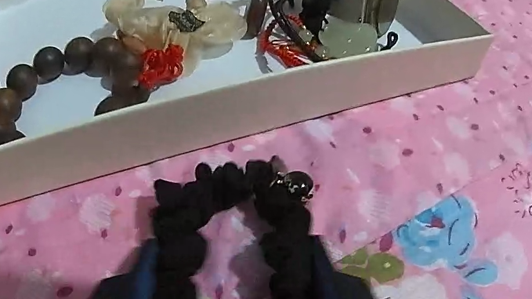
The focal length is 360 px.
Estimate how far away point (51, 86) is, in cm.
18.5
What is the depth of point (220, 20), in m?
0.194
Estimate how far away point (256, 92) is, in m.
0.138
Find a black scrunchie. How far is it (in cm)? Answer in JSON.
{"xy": [184, 210], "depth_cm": 11.9}
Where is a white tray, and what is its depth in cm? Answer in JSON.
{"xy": [51, 1], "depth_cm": 26.1}
